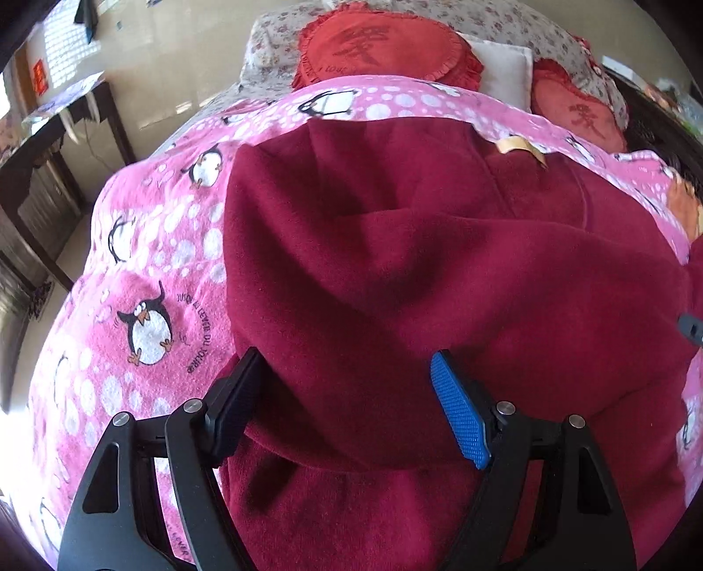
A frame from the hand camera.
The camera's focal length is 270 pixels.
Input: How far is the spot at pixel <134, 280> from me, looking through this camera? [inches]
Output: 6.0
Input: what is distance of the spot at pixel <444, 235> to the camera
[inches]
Output: 5.1
Input: Range to the spot at pixel <244, 196>? [inches]
Output: 4.8
